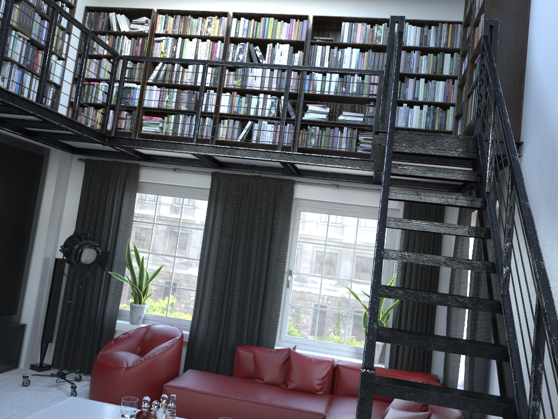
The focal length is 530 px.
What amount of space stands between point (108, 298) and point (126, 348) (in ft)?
2.53

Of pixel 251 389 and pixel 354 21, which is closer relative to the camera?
pixel 251 389

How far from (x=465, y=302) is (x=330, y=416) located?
2.38m

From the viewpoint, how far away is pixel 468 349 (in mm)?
2243

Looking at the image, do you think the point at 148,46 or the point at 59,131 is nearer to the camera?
the point at 59,131

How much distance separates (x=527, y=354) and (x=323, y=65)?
3641 millimetres

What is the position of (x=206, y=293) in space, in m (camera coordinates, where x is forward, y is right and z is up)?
(5.74, -0.77, -0.89)

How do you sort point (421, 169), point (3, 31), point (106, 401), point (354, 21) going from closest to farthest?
1. point (421, 169)
2. point (3, 31)
3. point (106, 401)
4. point (354, 21)

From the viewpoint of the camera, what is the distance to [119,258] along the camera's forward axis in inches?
235

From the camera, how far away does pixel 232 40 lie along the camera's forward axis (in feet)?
19.2

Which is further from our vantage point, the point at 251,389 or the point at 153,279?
the point at 153,279

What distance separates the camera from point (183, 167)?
605cm

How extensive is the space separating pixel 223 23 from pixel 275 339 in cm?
347

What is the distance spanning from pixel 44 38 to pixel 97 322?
3039 mm

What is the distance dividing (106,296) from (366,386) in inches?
197

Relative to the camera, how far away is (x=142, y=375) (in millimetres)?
4953

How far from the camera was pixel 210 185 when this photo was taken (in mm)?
5899

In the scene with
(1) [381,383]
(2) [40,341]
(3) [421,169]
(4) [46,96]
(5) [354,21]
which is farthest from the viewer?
(2) [40,341]

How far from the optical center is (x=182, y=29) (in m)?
5.93

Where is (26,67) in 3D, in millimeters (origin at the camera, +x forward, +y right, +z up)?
(4878, -2336, 1315)

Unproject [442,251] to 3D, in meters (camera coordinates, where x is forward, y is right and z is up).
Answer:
(5.47, 1.67, -0.42)

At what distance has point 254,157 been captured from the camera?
4.92 m

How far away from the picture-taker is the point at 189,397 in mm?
4690
